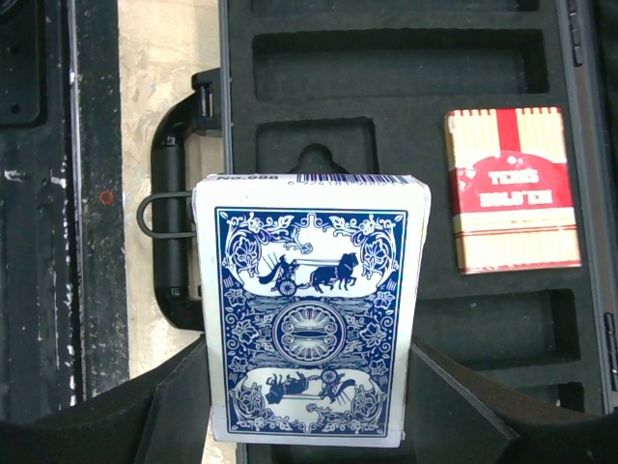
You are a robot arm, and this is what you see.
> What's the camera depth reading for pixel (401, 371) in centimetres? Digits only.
13.0
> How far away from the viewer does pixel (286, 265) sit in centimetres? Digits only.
12.1
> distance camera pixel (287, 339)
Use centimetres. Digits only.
12.8
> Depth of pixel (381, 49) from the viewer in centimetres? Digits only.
26.3
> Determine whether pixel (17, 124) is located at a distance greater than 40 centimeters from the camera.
no
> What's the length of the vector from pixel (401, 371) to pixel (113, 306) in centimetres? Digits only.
21.7
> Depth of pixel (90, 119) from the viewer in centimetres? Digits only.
29.1
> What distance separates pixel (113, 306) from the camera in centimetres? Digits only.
27.8
